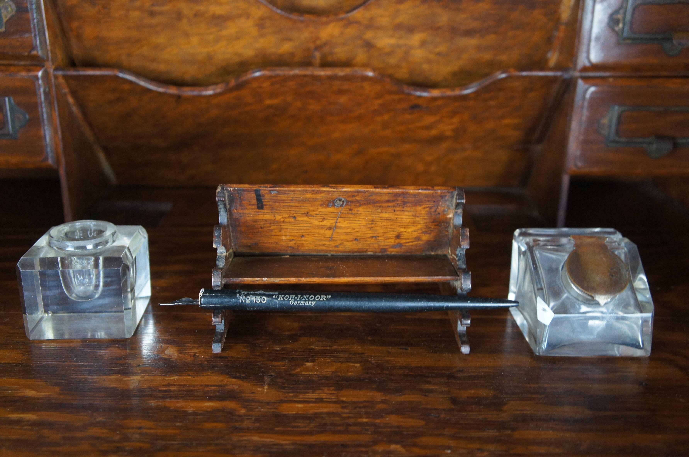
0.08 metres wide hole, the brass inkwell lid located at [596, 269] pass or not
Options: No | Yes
Yes
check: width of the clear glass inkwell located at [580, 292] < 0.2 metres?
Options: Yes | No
Yes
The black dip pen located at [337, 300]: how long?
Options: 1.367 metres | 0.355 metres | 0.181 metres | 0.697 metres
0.181 metres
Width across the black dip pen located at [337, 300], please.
0.008 metres
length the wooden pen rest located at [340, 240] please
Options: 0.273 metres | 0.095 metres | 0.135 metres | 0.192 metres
0.135 metres
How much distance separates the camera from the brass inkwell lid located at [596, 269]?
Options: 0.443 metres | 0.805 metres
0.443 metres
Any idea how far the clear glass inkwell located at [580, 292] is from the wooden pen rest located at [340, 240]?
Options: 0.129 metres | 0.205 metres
0.129 metres
